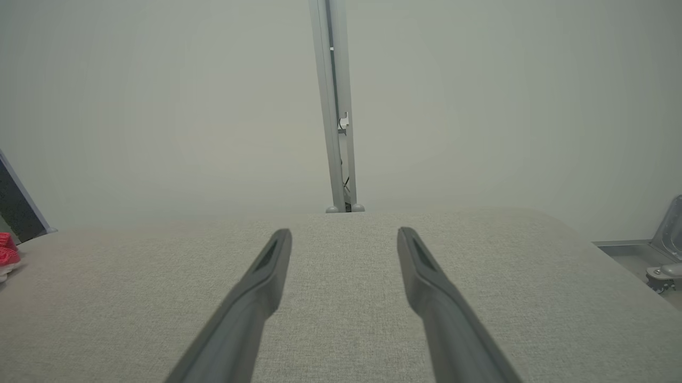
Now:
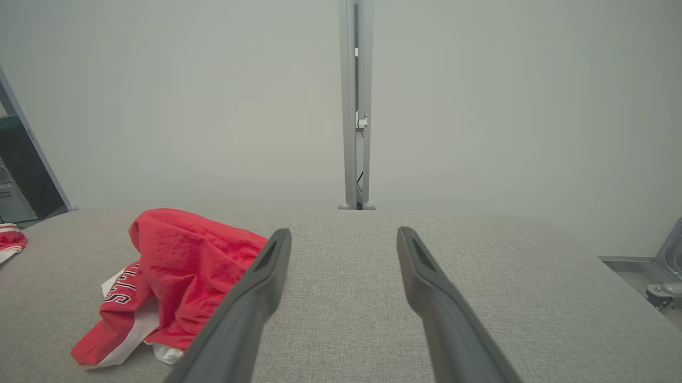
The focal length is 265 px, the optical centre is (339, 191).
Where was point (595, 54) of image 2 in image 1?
[576, 37]
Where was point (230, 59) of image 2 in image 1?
[202, 66]
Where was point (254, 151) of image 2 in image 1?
[234, 160]
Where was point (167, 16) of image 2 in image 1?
[132, 25]
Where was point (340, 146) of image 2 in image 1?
[323, 148]
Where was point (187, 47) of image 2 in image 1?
[156, 56]
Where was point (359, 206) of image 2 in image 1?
[348, 208]
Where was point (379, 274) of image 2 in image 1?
[363, 282]
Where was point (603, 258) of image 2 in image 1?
[599, 244]
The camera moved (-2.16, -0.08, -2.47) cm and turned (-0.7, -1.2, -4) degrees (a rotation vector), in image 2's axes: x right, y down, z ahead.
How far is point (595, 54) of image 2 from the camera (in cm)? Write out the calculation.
Same point in image 1: (576, 37)
Lens distortion: too large to triangulate
Estimated depth: about 55.4 cm
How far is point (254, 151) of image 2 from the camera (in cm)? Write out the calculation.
Same point in image 1: (234, 160)
Lens distortion: small
Corrected for the turn = (234, 160) rotated by (0.7, 1.2, 4) degrees = (243, 150)
Disparity in x = 243 - 254 = -11 px
Pixels from centre = 243 - 339 = -96 px
Depth = (focal length * move right - pixels from centre * move ahead) / disparity = (265 * (-2.16) - (-96) * (-2.47)) / (-11) = (-572.4 - 237.12) / (-11) = -809.52 / (-11) = 73.6 cm
